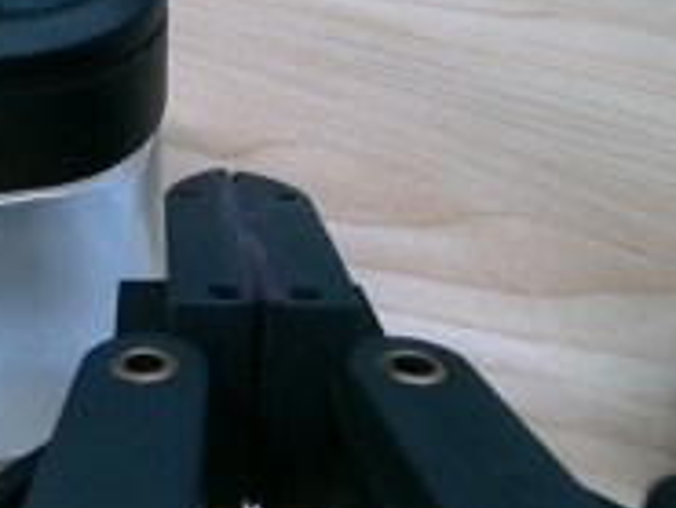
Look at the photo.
**Which of the spot at pixel <239, 305> or the spot at pixel <418, 217> is the shorter distance from the camera?**
the spot at pixel <239, 305>

**Estimate depth: the spot at pixel <286, 290>.**
8 centimeters

**Quick one: depth of the spot at pixel <323, 429>?**
8 centimeters

**How long would a straight line from the spot at pixel <542, 20> to the spot at pixel <323, 429> be?**
21 centimeters

**Which is at less depth: the spot at pixel <115, 352> or the spot at pixel <560, 363>?**
the spot at pixel <115, 352>

**I want to know how far the spot at pixel <115, 352> is from the spot at pixel <560, 363>.**
12 centimeters

**how far away is the spot at pixel <286, 290> from the spot at pixel <418, 217>**
11 centimeters

**What's the depth to the spot at pixel <542, 20>?**
26 centimeters

